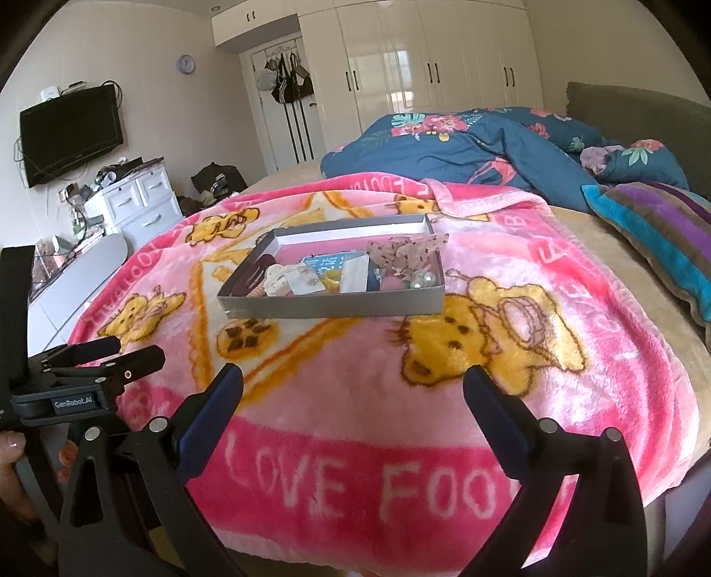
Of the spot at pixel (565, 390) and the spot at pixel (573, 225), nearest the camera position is the spot at pixel (565, 390).
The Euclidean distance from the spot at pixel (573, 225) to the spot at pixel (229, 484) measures 72.8 cm.
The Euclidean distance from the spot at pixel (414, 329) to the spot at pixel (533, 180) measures 56.2 cm.
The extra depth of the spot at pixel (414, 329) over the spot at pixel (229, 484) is 11.8 cm.
